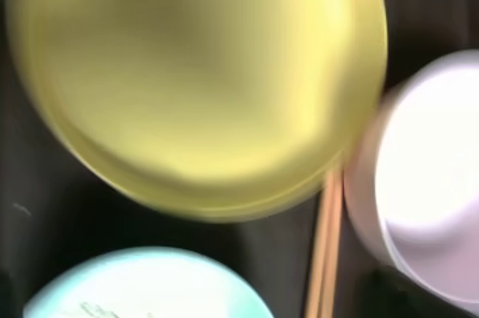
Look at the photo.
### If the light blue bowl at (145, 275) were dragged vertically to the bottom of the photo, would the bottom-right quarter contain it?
no

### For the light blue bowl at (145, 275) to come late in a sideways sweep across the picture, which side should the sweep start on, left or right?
right

